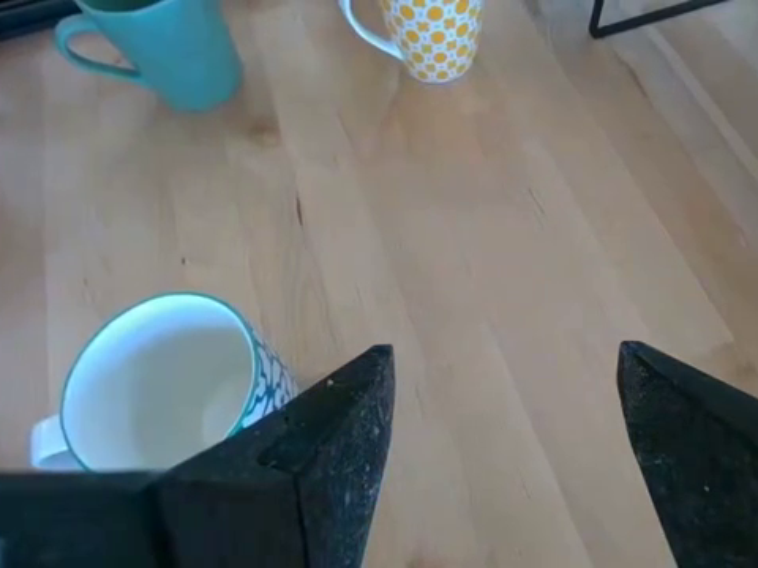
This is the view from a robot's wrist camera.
Shifting the yellow-patterned mug seen at (433,26) which way, right or left in the camera view, would widen the horizontal gap between it and the blue mug seen at (169,37)?
Answer:
right
Of the two sideways gaps around the blue mug seen at (169,37), is the gap to the left border the larger one?
Answer:
no
Measuring in pixels up from the bottom edge of the photo, is the cream-white mug seen at (177,379) at a lesser height than the yellow-patterned mug seen at (433,26)?
Answer:
yes
Taking error as where the robot ended minus where it should be, in image x increasing rightward: if it should be at the cream-white mug seen at (177,379) but ended at the yellow-patterned mug seen at (433,26), is the error positive or negative?
Answer:
positive
